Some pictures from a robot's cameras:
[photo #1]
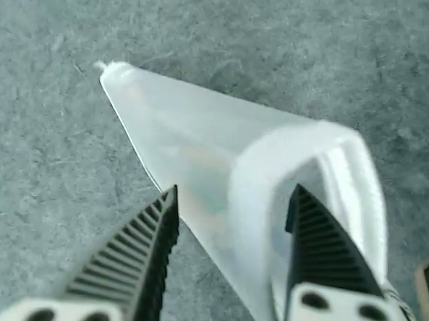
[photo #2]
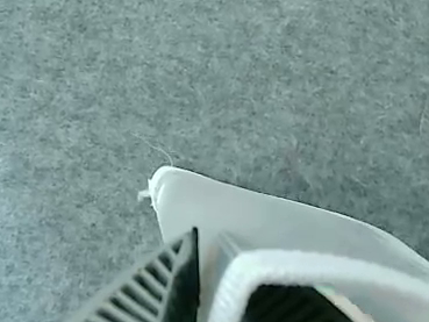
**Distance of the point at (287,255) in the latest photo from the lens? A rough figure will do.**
approx. 11 cm

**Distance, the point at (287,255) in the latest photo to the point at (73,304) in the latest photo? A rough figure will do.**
approx. 22 cm

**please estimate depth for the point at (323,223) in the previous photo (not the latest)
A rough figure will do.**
approx. 10 cm

